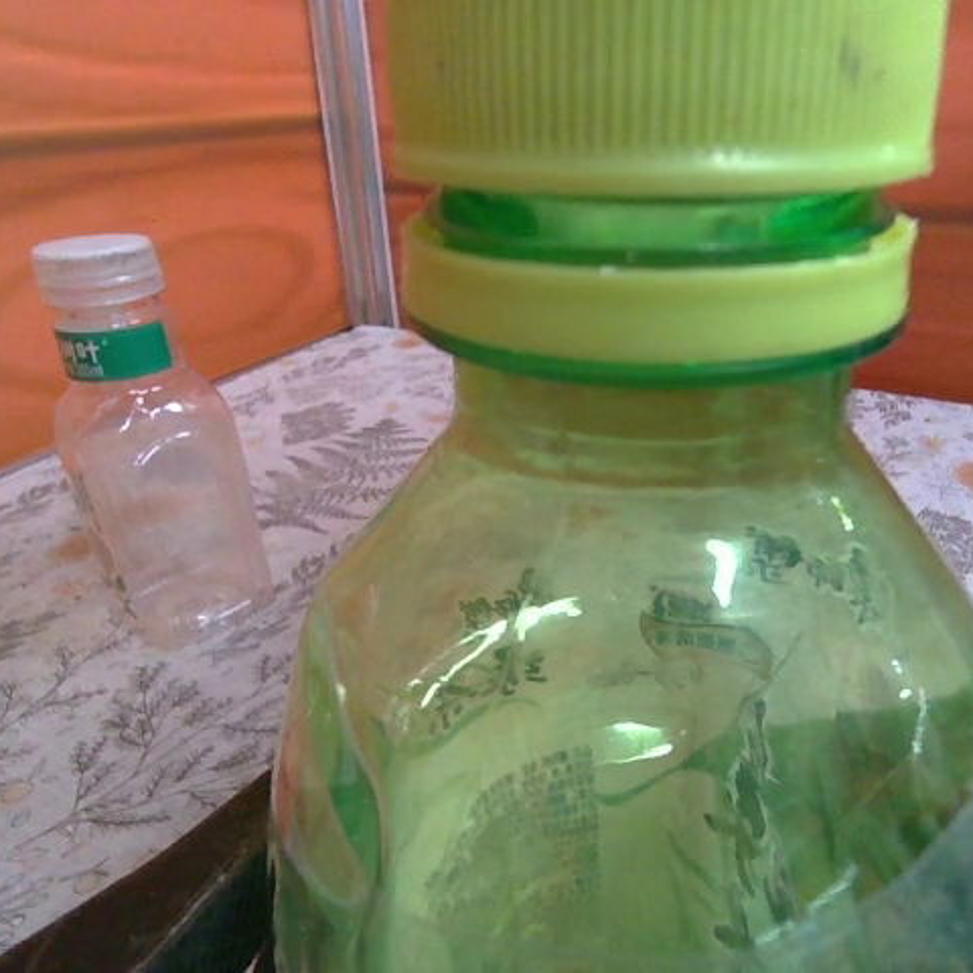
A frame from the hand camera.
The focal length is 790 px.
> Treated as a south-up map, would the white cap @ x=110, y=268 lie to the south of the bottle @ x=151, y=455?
Yes
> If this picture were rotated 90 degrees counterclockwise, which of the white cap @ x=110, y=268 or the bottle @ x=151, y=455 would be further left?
The white cap
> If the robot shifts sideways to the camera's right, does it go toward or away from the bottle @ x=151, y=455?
Away from
